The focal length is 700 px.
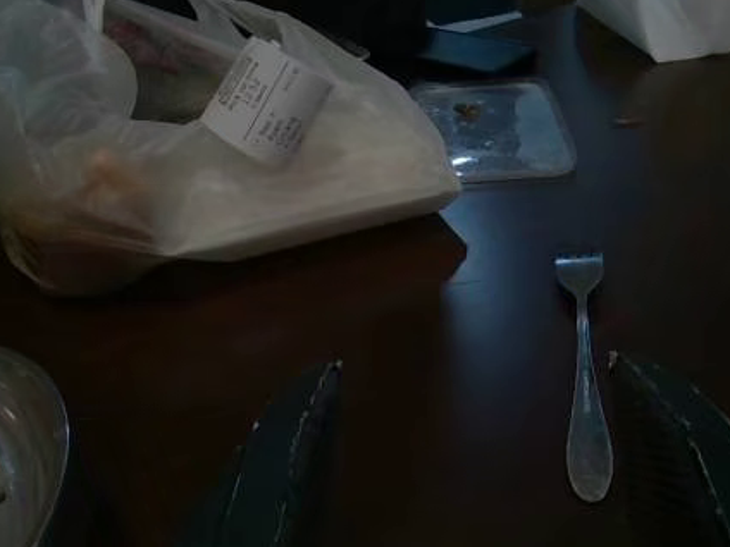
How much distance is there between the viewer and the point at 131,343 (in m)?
0.363

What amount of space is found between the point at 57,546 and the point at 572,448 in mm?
181

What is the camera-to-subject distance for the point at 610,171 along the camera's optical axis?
1.450 ft

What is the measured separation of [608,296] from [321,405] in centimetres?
27.7

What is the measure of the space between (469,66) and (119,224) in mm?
341

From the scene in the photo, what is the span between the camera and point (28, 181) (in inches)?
14.50

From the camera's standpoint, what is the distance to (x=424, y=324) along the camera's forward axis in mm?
347

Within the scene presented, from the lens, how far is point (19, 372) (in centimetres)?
24.8

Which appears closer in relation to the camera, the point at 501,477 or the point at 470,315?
the point at 501,477

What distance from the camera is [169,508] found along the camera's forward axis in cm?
27.5

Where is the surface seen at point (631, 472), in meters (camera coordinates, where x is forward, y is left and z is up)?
(0.096, -0.038, -0.028)

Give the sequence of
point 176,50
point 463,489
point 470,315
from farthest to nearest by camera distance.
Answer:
point 176,50
point 470,315
point 463,489

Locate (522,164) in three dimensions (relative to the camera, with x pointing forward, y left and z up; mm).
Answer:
(463, -105, 72)

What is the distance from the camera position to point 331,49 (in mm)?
423

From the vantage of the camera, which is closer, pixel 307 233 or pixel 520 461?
pixel 520 461

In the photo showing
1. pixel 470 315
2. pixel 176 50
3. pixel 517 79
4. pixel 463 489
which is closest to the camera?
pixel 463 489

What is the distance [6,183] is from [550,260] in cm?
28.6

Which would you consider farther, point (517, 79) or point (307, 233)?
point (517, 79)

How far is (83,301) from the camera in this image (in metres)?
0.399

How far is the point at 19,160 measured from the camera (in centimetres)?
37.2

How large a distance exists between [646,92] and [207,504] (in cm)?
54.0

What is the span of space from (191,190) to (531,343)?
0.623 feet

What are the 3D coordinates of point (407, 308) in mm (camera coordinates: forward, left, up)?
(357, -22, -18)
